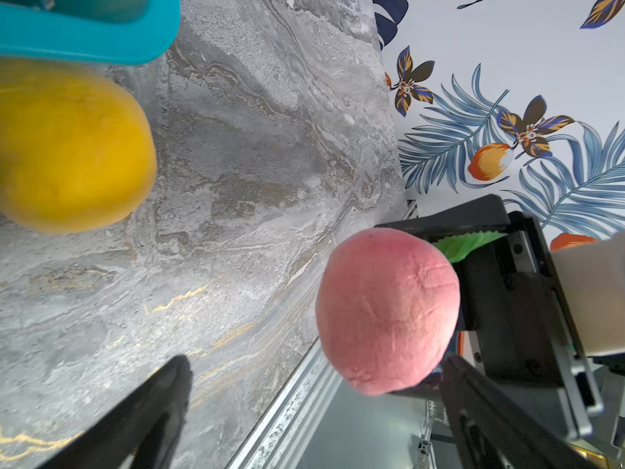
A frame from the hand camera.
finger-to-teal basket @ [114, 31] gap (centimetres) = 14.0
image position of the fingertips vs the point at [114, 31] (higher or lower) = lower
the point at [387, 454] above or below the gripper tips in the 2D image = below
